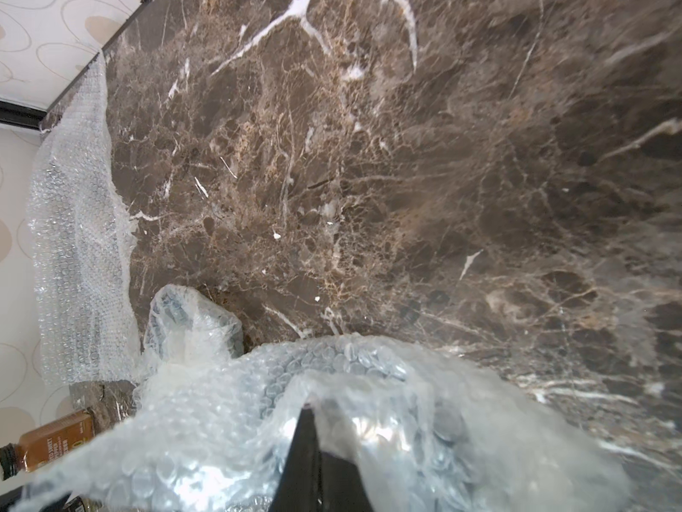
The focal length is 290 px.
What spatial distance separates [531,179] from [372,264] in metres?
0.090

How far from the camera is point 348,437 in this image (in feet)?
0.276

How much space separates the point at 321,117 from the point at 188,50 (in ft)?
0.562

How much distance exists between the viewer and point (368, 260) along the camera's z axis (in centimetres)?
18.6

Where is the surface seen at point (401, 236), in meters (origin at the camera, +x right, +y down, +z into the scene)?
(0.035, -0.011, 0.174)

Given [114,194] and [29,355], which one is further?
[29,355]

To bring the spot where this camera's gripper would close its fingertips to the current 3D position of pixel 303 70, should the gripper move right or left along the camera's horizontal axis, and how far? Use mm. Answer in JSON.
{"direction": "left", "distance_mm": 20}

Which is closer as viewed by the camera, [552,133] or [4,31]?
[552,133]

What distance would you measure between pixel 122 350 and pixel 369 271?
36.3cm

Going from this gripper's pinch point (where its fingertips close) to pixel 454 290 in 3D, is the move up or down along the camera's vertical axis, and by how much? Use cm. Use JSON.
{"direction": "up", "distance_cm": 3.2}

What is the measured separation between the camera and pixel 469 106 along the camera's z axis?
0.152 meters

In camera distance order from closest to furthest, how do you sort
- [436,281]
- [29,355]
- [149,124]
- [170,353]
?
[436,281] < [170,353] < [149,124] < [29,355]

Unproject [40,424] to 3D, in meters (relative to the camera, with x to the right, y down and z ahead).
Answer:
(-0.586, 0.307, 0.514)

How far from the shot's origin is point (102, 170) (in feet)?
1.151

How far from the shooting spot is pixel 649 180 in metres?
0.124

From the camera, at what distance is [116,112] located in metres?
0.337

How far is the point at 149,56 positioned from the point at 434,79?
1.009 ft

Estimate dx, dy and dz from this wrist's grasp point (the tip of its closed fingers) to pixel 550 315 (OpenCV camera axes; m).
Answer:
(0.105, -0.024, 0.048)

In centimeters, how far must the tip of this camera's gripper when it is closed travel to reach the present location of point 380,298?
9.8

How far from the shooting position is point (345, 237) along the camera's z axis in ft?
0.632

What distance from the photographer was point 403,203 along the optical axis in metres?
0.172

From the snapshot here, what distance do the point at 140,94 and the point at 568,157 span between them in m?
0.390

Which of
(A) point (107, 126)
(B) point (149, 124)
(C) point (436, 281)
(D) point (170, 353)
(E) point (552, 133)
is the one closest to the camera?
(E) point (552, 133)

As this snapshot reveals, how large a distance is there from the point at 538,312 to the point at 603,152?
7.0 centimetres

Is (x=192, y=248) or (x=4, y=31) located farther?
(x=4, y=31)

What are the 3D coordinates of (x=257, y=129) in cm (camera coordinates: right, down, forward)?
(-6.7, -9.4, 22.3)

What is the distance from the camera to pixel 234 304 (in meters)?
0.253
